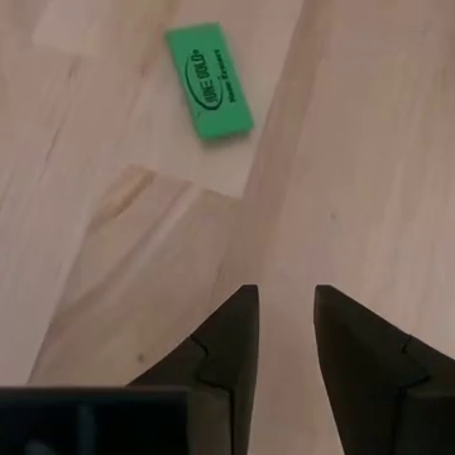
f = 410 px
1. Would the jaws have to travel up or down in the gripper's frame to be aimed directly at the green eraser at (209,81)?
up
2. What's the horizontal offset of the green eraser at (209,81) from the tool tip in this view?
28 mm to the left
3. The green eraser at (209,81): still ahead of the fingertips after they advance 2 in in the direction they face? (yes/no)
yes
